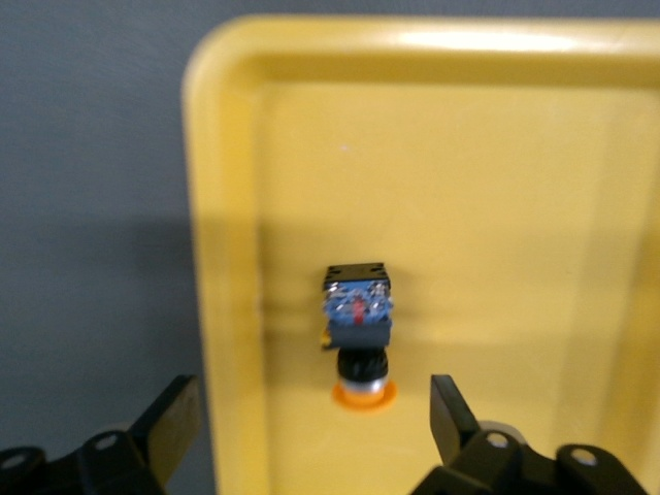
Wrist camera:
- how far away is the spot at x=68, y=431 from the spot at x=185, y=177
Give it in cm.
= 20.4
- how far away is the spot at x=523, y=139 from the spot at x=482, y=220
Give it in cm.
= 4.7
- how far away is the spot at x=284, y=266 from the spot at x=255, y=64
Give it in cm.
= 10.9
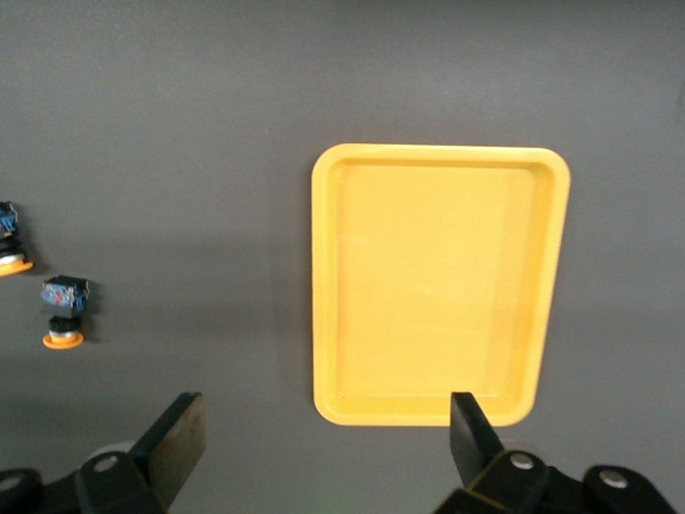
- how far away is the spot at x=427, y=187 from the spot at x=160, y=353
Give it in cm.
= 38.3
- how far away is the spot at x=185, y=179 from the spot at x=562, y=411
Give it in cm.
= 55.1
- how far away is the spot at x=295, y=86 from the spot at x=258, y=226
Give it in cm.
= 15.6
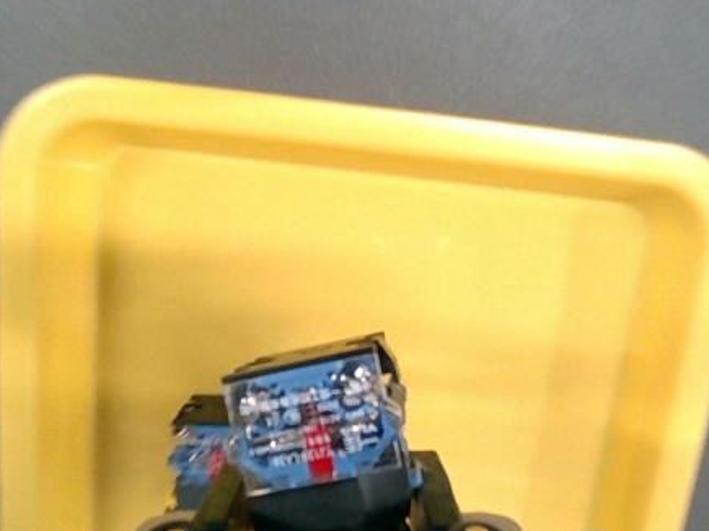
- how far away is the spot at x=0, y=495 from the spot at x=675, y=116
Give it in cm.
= 29.9
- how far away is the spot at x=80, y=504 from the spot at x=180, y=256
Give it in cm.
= 11.5
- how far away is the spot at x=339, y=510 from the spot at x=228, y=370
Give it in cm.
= 14.3
